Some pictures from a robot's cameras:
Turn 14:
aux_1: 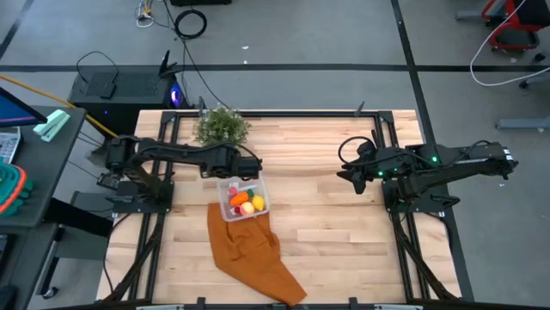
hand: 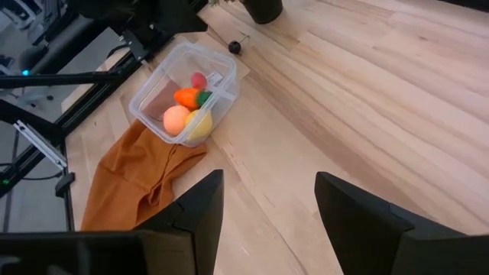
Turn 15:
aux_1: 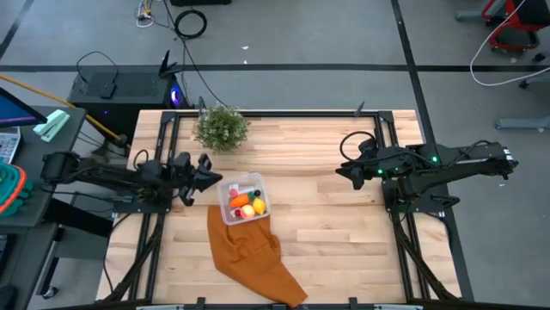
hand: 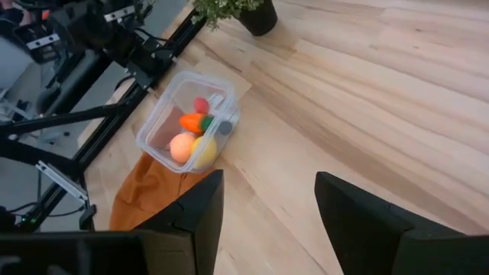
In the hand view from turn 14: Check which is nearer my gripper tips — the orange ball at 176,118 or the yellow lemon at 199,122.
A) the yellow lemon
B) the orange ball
A) the yellow lemon
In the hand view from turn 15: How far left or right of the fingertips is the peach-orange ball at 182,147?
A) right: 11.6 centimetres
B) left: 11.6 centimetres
B) left: 11.6 centimetres
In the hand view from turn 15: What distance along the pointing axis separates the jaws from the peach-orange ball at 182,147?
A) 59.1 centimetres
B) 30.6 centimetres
B) 30.6 centimetres
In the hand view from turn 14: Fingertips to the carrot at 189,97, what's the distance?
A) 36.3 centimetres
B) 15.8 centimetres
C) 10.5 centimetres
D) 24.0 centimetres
A) 36.3 centimetres
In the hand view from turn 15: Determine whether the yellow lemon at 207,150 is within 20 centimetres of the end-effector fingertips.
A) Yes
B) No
B) No
